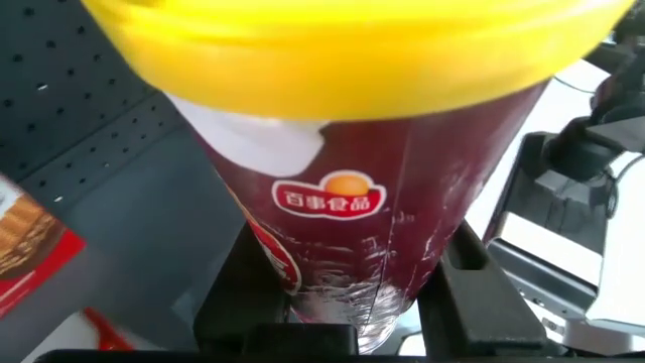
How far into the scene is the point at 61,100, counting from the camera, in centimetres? 26.0 cm
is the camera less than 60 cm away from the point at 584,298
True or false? true
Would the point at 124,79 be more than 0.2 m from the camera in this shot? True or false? true
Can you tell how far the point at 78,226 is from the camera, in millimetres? 295 mm
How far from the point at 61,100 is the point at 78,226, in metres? 0.111 m
